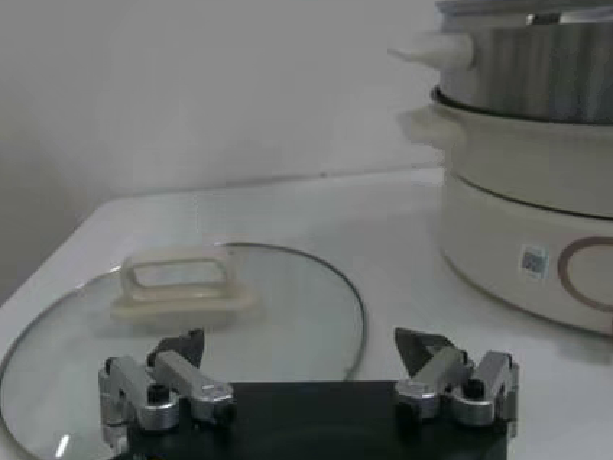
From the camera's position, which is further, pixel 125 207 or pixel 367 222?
pixel 125 207

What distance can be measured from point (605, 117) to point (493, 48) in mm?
80

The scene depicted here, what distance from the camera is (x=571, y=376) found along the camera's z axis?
0.304m

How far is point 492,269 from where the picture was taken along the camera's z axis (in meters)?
0.368

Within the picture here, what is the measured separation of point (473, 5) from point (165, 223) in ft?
1.389

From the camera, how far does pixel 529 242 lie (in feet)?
1.089

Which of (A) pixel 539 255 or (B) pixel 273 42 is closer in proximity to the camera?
(A) pixel 539 255

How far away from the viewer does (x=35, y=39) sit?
603mm

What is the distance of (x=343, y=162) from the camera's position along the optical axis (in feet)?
2.293

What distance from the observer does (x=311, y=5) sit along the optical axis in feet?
1.994

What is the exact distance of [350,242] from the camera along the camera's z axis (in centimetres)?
50.4

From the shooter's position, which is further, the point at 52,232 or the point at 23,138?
the point at 52,232

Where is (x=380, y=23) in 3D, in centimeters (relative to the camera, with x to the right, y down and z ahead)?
(9.6, -26.9, 62.2)

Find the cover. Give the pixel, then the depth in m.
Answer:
(185, 317), 0.385 m

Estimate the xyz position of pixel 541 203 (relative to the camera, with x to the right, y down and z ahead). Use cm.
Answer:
(15.3, -1.8, 32.0)

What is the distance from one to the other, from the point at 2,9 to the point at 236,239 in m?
0.436

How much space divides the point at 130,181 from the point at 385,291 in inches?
17.72

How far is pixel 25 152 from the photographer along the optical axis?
0.665m
